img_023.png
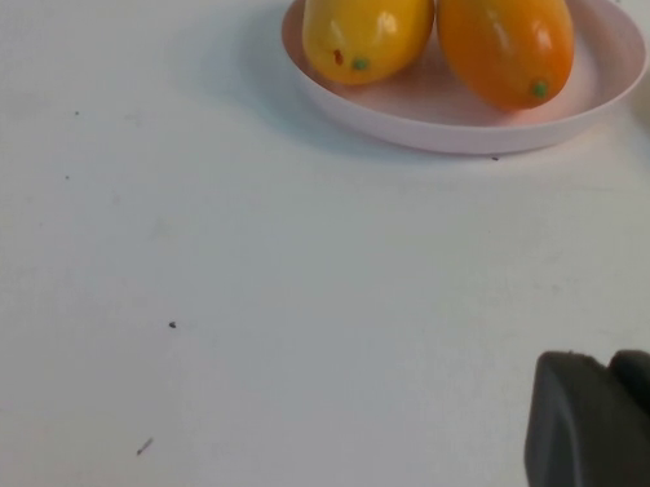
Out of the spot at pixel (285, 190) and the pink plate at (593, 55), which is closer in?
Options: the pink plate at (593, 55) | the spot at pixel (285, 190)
the spot at pixel (285, 190)
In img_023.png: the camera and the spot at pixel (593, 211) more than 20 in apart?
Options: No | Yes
No
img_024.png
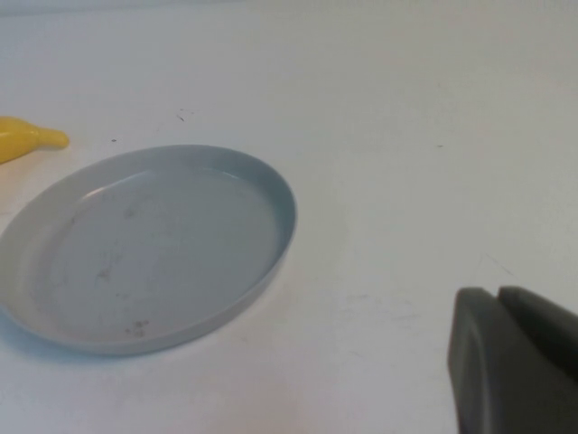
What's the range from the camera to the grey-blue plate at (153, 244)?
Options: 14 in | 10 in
14 in
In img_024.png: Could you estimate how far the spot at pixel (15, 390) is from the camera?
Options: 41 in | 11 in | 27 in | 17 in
11 in
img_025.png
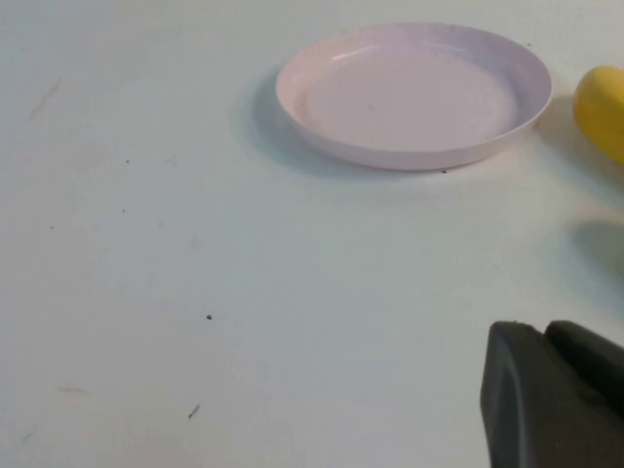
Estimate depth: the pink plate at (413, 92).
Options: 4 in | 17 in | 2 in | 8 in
17 in
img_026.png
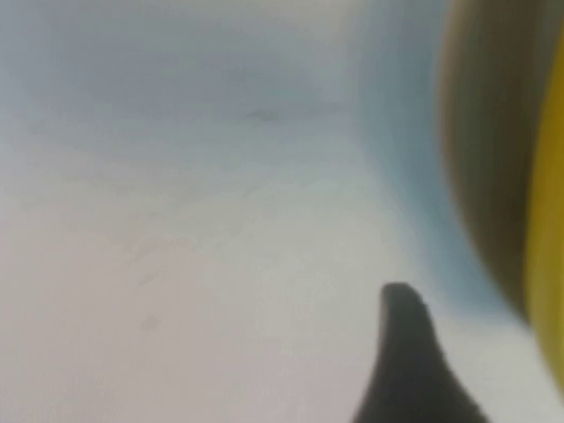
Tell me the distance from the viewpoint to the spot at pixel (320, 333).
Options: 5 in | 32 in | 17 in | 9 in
9 in
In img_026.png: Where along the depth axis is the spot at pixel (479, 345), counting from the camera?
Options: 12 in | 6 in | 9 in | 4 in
9 in
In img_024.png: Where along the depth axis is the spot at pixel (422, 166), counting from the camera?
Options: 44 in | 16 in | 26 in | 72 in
16 in
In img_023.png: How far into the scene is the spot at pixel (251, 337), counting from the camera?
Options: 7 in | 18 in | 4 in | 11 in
11 in
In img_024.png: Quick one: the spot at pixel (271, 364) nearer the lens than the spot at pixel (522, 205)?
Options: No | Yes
Yes
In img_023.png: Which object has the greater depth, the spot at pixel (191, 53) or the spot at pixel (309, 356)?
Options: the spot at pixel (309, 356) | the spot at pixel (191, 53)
the spot at pixel (191, 53)
